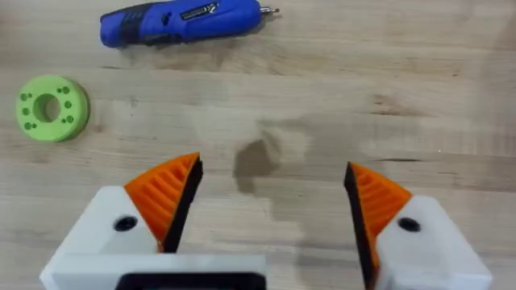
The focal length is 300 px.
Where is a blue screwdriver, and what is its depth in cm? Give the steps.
Pixel: (178, 21)
Edges: (101, 28), (272, 13)
Span in pixels = sqrt((272 - 101)^2 + (28 - 13)^2) = 172 px
Physical span: about 22.0 cm
Distance from the camera = focal length * physical span / span in pixels = 300 * 22.0 / 172 = 38.4 cm
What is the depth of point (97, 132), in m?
0.404
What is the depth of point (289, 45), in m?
0.395
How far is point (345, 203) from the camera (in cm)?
38.8
